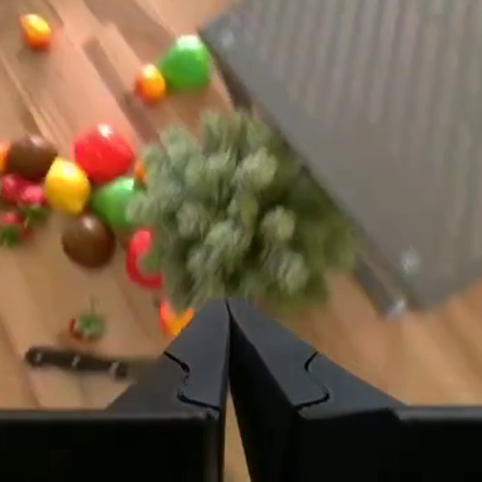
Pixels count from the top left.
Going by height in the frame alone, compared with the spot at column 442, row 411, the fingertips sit higher.
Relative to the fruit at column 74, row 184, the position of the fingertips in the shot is lower.
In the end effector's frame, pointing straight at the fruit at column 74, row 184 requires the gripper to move down.
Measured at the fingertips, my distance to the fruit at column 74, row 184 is 0.34 metres.
